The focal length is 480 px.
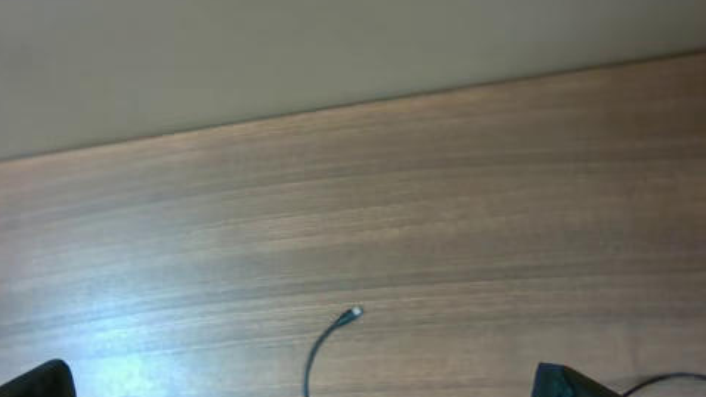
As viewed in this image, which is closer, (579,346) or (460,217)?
(579,346)

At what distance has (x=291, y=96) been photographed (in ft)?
1.903

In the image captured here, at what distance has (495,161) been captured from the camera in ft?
1.792

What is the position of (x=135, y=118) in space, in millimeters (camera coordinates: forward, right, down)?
(584, -274, -101)

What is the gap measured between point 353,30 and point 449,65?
12.6 centimetres

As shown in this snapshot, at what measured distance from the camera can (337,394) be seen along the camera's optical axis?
459 millimetres

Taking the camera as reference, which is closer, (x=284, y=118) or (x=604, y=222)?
(x=604, y=222)

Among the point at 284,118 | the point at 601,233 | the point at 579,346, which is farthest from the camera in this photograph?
the point at 284,118

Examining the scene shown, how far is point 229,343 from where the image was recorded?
19.34 inches

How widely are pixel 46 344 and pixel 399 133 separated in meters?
0.475

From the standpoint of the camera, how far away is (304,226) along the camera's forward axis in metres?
0.538

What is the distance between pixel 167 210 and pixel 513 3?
0.440m

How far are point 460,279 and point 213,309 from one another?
0.862ft

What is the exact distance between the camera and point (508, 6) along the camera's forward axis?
0.489m

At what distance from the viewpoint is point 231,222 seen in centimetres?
55.0

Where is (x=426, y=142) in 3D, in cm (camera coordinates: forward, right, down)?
(56.6, 8.3, -6.4)

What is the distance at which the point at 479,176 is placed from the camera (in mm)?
540

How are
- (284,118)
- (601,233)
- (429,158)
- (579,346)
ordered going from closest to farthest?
(579,346) → (601,233) → (429,158) → (284,118)

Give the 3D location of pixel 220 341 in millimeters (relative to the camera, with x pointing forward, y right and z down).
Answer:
(492, -140, 151)

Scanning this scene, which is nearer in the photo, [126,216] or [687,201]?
[687,201]

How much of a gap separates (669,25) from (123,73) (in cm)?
58.8

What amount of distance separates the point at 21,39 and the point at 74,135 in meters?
0.169

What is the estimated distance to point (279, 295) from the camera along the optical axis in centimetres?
50.7
